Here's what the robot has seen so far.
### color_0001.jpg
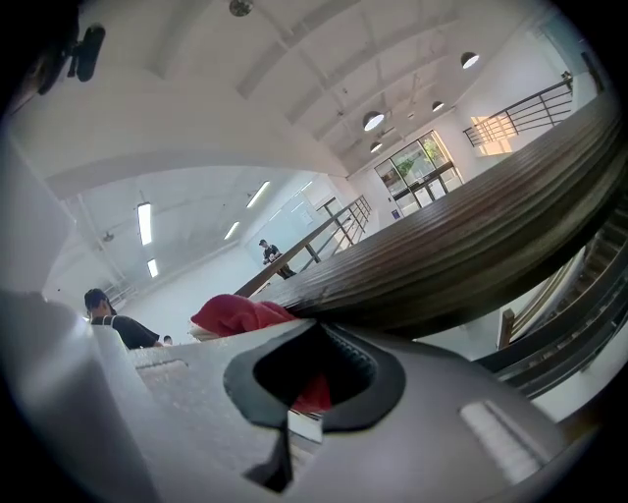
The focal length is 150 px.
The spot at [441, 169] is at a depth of 5.24 m.
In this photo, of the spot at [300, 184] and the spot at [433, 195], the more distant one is the spot at [433, 195].
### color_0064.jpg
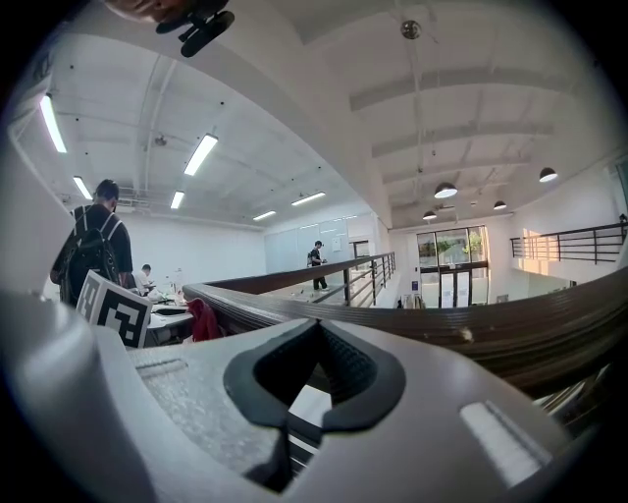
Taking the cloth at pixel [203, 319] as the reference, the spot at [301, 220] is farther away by 5.62 m.
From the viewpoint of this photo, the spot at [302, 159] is 3.56 m away.
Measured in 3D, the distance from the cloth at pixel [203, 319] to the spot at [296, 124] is 1.33 m.
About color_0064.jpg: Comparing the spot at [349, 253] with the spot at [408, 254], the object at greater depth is the spot at [408, 254].
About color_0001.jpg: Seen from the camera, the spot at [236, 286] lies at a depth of 5.82 m.
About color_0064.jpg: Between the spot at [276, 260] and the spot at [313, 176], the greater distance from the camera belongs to the spot at [276, 260].
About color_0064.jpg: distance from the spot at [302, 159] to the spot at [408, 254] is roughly 6.06 m
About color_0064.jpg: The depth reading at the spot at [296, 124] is 0.97 m.
